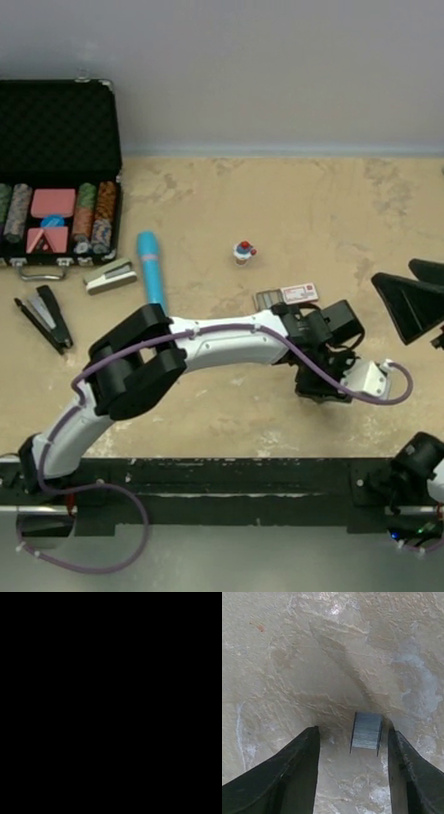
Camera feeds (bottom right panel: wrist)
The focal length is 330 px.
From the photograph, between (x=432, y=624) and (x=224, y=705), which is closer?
(x=432, y=624)

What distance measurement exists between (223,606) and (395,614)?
71 millimetres

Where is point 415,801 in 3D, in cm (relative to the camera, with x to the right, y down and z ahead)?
(1.9, 2.2, 7.5)

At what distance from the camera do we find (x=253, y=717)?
0.155 m

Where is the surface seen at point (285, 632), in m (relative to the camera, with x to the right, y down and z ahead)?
(-0.020, -0.030, 0.141)

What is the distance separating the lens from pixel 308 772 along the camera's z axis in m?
0.119

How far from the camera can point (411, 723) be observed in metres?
0.148

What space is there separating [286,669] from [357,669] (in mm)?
31

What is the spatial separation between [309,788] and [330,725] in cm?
3.5

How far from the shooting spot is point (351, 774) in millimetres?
159

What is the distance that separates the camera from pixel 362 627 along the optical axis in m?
0.136

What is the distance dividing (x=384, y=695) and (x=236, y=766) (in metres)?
0.078

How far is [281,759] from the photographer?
0.107m

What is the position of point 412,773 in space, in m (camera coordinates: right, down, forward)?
(0.023, 0.020, 0.093)

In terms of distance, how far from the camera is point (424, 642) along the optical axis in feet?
0.444

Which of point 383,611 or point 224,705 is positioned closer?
point 383,611

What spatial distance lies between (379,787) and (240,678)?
8.2 cm

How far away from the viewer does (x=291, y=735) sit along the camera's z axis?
0.512 feet

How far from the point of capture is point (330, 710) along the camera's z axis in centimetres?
15.0

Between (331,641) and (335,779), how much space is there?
6.6 centimetres
